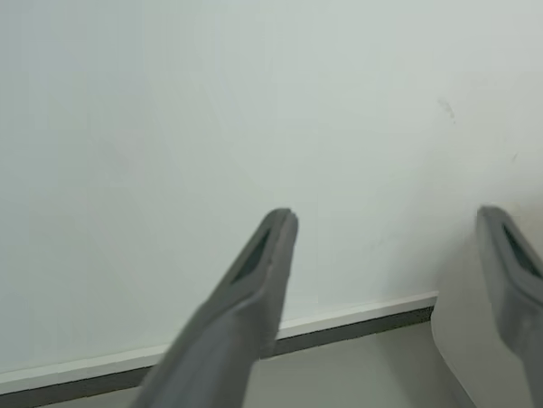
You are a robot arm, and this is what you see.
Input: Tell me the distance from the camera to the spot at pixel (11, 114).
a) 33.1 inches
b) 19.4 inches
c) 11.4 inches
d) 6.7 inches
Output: b) 19.4 inches
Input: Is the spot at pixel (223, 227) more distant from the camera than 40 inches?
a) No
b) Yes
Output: a) No
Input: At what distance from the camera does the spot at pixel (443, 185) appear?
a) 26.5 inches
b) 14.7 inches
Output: a) 26.5 inches
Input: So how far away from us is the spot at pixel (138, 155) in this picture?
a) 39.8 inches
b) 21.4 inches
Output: b) 21.4 inches
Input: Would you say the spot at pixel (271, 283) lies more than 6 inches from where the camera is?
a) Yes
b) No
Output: b) No
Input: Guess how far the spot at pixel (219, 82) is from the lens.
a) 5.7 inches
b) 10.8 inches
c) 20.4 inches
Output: c) 20.4 inches
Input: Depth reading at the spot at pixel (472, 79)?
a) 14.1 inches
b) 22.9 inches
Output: b) 22.9 inches
